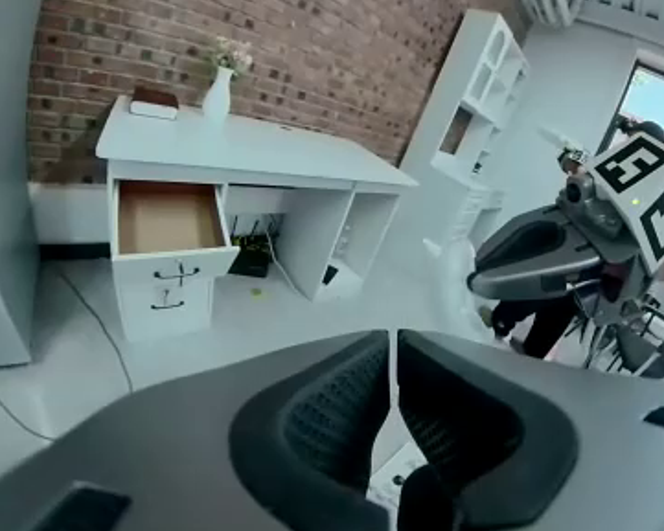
What is the distance between the camera and the open drawer located at [170, 221]? roughly 0.92 m
Could you check if the spot at pixel [354, 280] is closer to the camera than 0.9 m? Yes or no? no
farther from camera: the spot at pixel [468, 41] or the spot at pixel [585, 226]? the spot at pixel [468, 41]
In this picture, how far from the camera is the spot at pixel [587, 17]? roughly 1.45 m
Depth estimate for the spot at pixel [339, 203], please. roughly 1.39 m
What depth would a depth sensor at the camera report for the spot at pixel [613, 24]? roughly 1.27 m
Is the spot at pixel [412, 168] less than 1 m from the camera? Yes or no? no
how far the open drawer located at [170, 221] from the spot at pixel [354, 280] roughly 1.21 m
